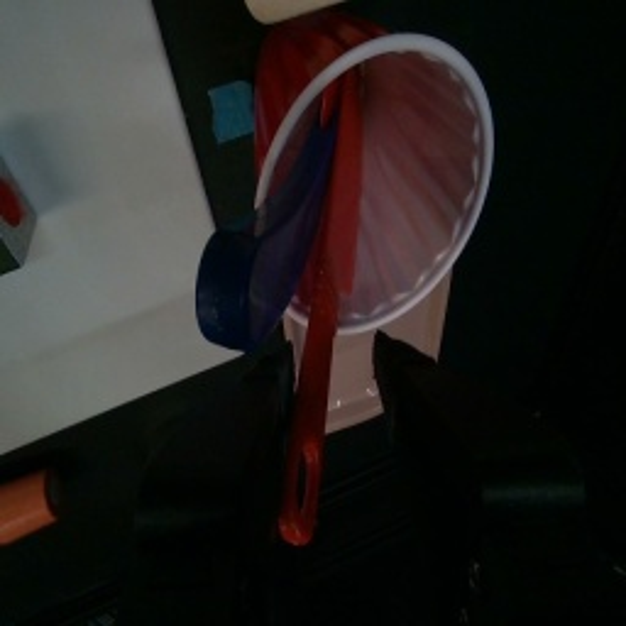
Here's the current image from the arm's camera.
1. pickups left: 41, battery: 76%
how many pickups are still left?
there are 41 pickups left.
2. Say whether the point @ <316, 346> is located less than 26 cm from the camera that shot this. Reply YES or NO.
YES
3. the depth at point <343, 201>?
19.1 cm
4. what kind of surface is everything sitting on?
a dark, black-looking surface
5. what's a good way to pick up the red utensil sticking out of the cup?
grip it by its handle
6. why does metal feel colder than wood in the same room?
metal conducts heat away from your hand faster than wood does.
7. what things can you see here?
a cup, utensils, a white board, blue tape, an orange object
8. The point @ <316, 346> is how far from point <600, 72>?
30.8 cm
